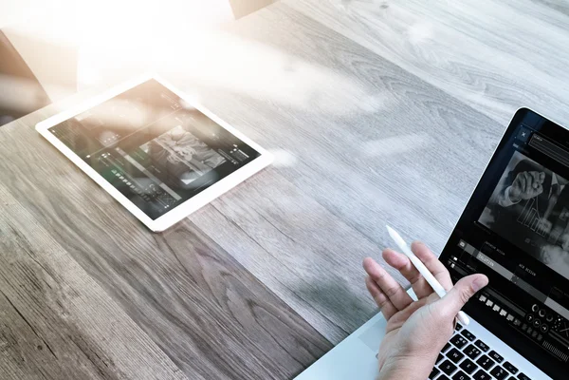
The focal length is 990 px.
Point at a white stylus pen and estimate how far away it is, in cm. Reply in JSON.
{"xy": [423, 270], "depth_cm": 109.7}
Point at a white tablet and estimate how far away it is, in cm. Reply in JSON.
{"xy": [154, 149], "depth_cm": 127.7}
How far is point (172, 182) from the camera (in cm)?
124.0
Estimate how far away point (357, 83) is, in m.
1.415
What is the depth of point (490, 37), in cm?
151.2
